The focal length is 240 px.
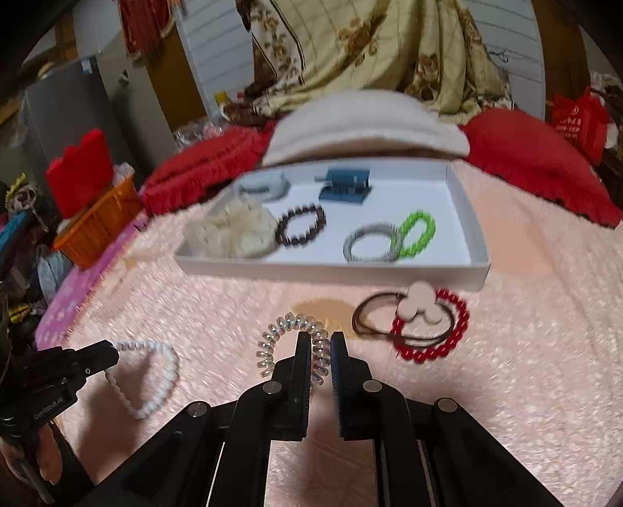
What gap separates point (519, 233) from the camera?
0.664 feet

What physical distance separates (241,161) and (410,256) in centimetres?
36.5

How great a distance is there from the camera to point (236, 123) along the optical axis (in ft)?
2.779

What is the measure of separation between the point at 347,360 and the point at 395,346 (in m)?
0.086

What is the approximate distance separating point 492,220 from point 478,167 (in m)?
0.153

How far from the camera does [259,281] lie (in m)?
0.244

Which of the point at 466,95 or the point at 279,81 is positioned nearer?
the point at 466,95

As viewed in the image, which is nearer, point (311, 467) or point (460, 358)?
point (311, 467)

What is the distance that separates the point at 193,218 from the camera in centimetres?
40.2

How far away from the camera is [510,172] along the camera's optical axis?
283mm

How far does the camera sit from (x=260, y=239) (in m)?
0.263

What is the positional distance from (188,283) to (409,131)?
400 millimetres

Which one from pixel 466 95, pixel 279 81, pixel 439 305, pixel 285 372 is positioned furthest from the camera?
pixel 279 81

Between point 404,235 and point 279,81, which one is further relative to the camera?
point 279,81

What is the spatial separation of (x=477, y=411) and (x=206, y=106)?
5.086 ft

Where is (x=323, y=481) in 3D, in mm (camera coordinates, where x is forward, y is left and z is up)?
(99, -7, -139)

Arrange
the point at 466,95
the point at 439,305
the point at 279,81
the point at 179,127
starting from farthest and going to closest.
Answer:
the point at 179,127
the point at 279,81
the point at 466,95
the point at 439,305

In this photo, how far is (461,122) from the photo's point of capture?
0.649 meters

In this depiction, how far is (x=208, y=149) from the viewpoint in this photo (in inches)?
18.33

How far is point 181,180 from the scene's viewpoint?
1.388 feet

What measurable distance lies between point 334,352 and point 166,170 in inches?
21.62

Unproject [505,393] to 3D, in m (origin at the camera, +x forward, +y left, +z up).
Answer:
(0.106, -0.136, -0.093)

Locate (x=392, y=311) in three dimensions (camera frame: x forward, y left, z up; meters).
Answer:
(0.183, -0.065, -0.046)
